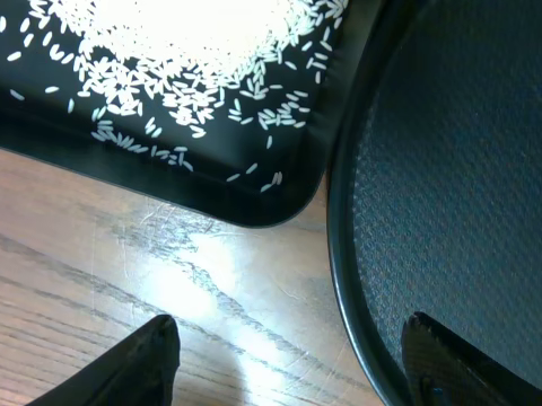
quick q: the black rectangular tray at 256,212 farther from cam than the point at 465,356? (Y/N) Y
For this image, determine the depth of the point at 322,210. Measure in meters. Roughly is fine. About 0.19 meters from the camera.
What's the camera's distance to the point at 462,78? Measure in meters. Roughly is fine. Estimated at 0.18 meters.
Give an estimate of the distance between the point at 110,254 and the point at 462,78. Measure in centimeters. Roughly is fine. It comes to 20 centimeters.
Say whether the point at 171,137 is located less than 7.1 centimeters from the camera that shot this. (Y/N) N
